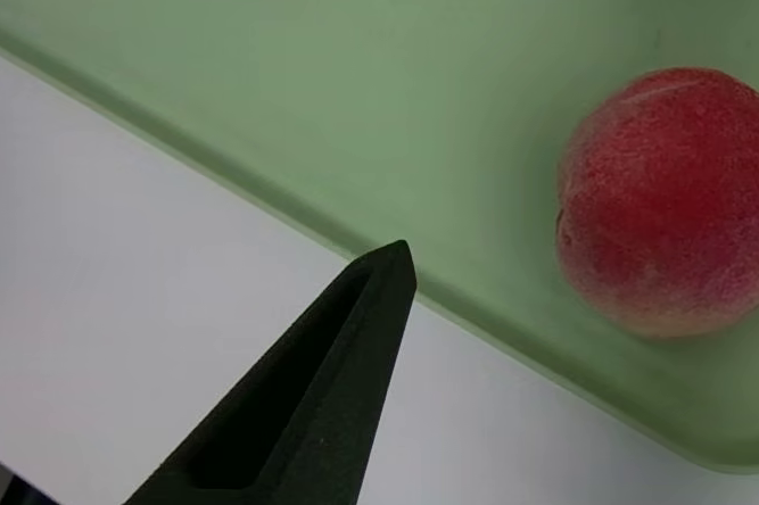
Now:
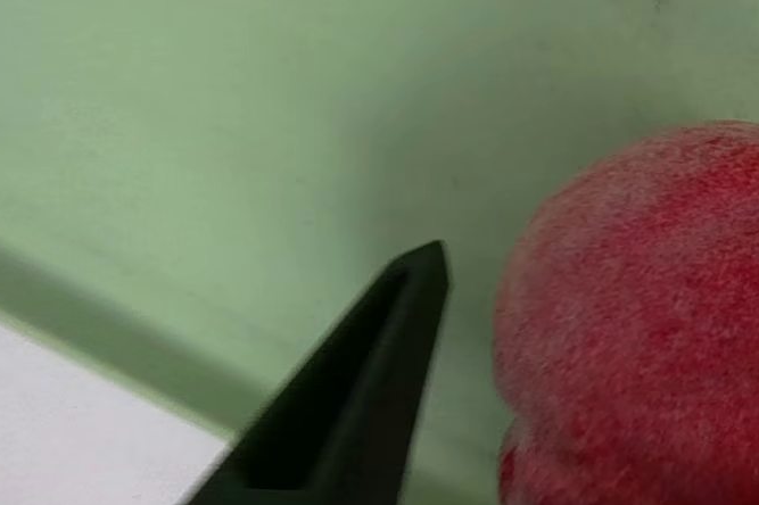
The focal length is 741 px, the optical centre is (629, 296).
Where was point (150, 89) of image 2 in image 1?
[384, 104]
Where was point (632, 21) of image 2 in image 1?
[642, 53]
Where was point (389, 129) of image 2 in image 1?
[509, 118]
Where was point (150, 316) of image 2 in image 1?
[367, 231]
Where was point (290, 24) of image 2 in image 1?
[460, 66]
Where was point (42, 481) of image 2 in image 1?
hidden
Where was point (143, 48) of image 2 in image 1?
[383, 83]
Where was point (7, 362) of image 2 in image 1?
[283, 265]
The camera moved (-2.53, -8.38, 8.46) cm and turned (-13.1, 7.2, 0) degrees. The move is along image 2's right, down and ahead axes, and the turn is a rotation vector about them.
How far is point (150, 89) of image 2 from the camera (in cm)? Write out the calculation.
Match in image 1: (384, 104)
Lens distortion: small
With the camera's turn undone = (384, 104) rotated by (13.1, -7.2, 0) degrees = (245, -109)
Disparity in y = -109 - 89 = -198 px
Pixels from centre = -109 - 296 = -405 px
Depth = (focal length * move down - pixels from centre * move ahead) / disparity = (741 * (-8.38) - (-405) * 8.46) / (-198) = (-6209.58 - (-3426.3)) / (-198) = -2783.28 / (-198) = 14.1 cm
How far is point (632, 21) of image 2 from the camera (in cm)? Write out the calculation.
Match in image 1: (642, 53)
Lens distortion: small
With the camera's turn undone = (642, 53) rotated by (13.1, -7.2, 0) degrees = (544, -156)
Disparity in y = -156 - 21 = -177 px
Pixels from centre = -156 - 296 = -452 px
Depth = (focal length * move down - pixels from centre * move ahead) / disparity = (741 * (-8.38) - (-452) * 8.46) / (-177) = (-6209.58 - (-3823.92)) / (-177) = -2385.66 / (-177) = 13.5 cm
